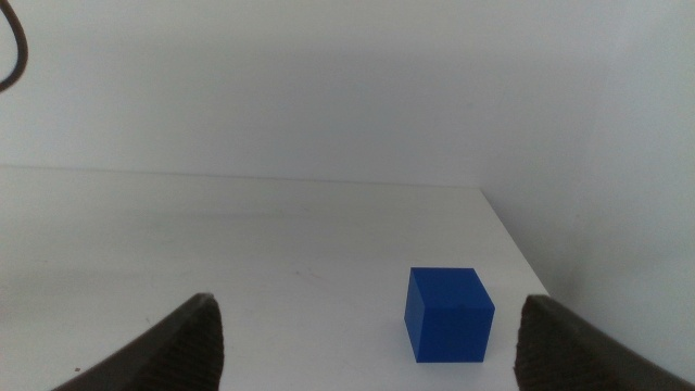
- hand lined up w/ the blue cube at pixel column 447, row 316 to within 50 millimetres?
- no
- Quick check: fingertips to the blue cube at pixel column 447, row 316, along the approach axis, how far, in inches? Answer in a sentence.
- The gripper's remaining advance to be level with the blue cube at pixel column 447, row 316 is 7.4 inches.
